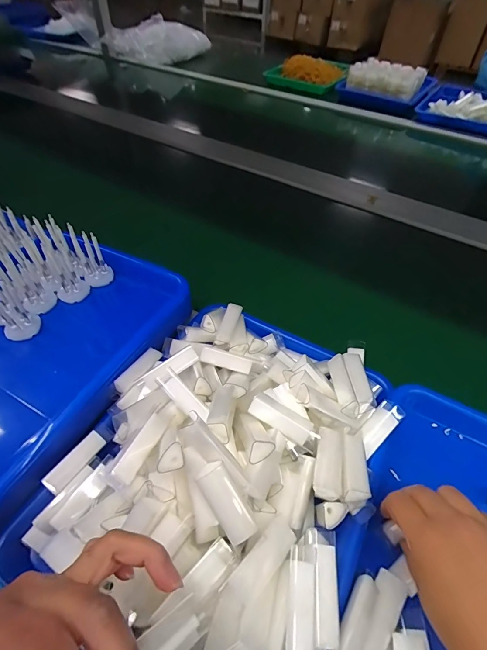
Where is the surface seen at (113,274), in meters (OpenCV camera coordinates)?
(-0.175, -0.068, 0.459)

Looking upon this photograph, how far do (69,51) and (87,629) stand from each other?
181.3cm

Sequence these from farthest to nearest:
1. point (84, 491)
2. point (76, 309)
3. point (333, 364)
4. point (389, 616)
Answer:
point (76, 309), point (333, 364), point (84, 491), point (389, 616)

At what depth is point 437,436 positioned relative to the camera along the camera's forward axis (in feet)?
1.18

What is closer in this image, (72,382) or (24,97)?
(72,382)

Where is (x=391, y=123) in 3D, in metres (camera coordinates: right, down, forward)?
(0.442, -0.600, 1.017)

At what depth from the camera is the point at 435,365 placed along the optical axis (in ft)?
2.26

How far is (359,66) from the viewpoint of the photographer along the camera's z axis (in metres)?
1.04

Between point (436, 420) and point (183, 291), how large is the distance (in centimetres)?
31.4

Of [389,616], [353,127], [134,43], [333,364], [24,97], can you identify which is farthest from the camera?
[134,43]

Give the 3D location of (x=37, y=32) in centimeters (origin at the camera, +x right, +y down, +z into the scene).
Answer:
(-75.0, -106.2, 123.9)

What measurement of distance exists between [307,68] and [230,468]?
4.391 ft

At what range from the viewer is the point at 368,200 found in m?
0.68

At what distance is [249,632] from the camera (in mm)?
213

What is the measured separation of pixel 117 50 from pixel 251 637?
5.728 ft

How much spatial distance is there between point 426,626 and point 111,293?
17.77 inches

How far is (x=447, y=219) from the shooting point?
644 millimetres

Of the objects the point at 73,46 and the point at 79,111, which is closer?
the point at 79,111

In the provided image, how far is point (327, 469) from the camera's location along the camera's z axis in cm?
28.3

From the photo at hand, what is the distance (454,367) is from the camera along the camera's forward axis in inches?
26.71

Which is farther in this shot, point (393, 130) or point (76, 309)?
point (393, 130)

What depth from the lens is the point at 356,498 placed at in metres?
0.27

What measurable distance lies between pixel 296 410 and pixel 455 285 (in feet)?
1.73
